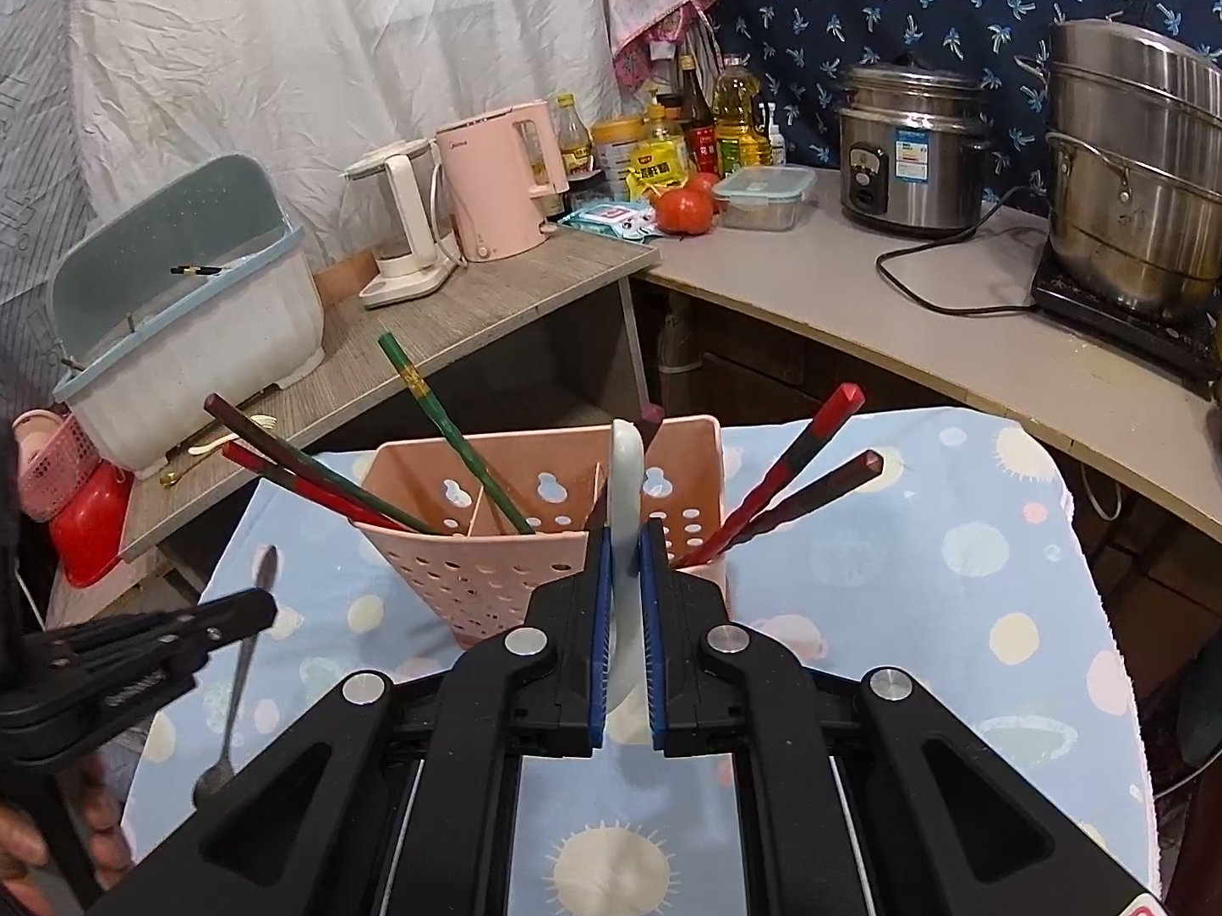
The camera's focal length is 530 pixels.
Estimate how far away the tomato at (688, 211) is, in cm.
83.2
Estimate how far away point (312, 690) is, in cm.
30.0
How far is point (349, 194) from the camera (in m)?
0.742
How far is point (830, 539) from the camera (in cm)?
33.6
